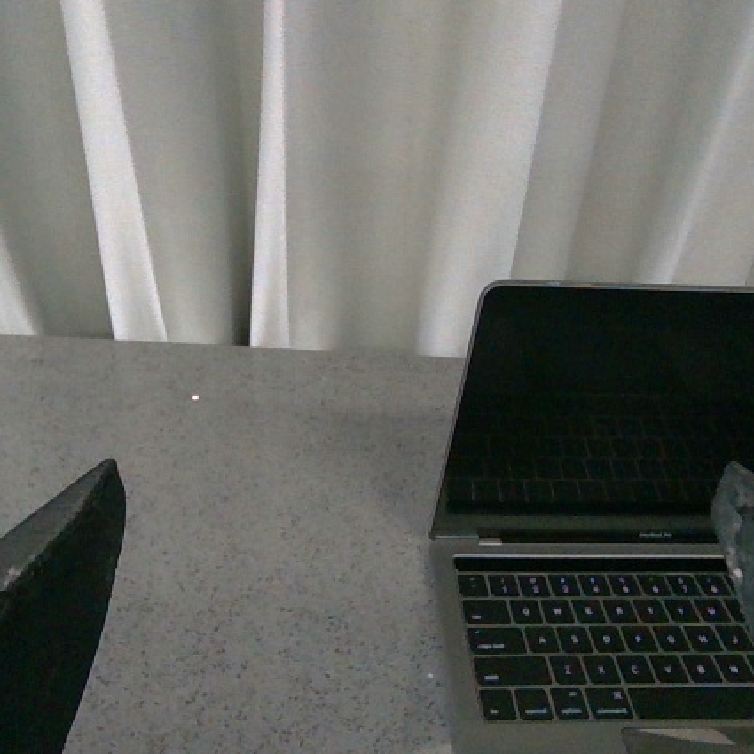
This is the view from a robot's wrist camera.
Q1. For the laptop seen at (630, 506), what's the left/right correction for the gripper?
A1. Around 166 millimeters to the right.

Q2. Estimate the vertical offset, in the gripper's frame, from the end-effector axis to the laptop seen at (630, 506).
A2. Go 237 millimeters down.

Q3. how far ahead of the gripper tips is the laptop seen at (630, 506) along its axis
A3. Roughly 247 millimeters ahead of the tips.

